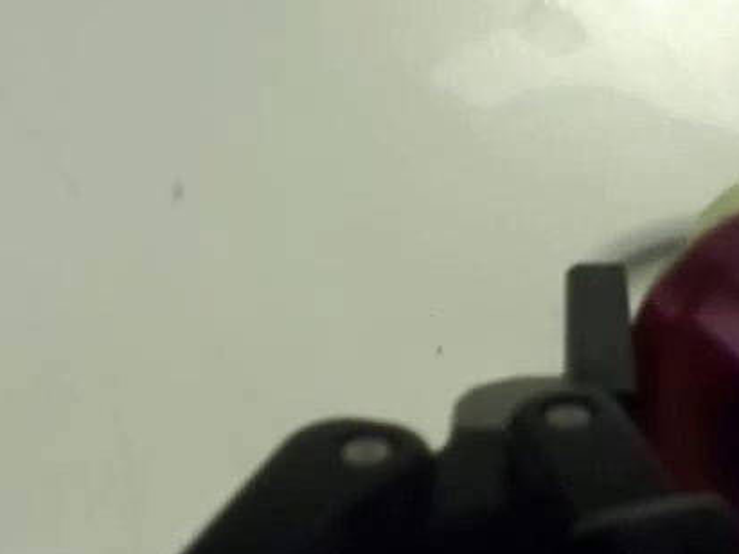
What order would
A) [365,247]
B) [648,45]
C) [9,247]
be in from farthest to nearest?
[9,247] > [365,247] > [648,45]

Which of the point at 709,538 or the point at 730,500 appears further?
the point at 730,500

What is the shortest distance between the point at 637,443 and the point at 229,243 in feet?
0.60

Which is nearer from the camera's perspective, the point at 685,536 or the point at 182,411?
the point at 685,536

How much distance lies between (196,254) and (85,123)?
0.04 meters

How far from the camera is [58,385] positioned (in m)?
0.32

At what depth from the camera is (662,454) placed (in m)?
0.17

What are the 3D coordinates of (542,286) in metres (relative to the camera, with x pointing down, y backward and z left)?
(0.002, -0.267, -0.035)

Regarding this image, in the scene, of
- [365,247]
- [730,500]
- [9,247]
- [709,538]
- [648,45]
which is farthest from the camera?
[9,247]

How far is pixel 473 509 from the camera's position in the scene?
120 millimetres

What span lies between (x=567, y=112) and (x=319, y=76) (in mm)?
54

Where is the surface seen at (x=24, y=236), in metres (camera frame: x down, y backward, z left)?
(-0.010, -0.312, 0.076)

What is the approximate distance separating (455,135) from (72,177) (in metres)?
0.09

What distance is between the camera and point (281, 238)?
0.29 meters

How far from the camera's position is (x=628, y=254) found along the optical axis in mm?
259

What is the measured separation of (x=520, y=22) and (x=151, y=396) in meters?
0.12

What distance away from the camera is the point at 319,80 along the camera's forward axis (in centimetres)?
27.7

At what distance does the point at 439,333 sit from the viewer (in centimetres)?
27.8

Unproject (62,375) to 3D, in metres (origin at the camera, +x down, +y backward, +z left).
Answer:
(0.021, -0.315, 0.068)

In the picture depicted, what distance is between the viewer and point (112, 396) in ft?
1.02

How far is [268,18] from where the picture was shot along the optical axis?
27.9 cm

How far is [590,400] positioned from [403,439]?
0.02 metres

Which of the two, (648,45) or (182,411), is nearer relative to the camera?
(648,45)
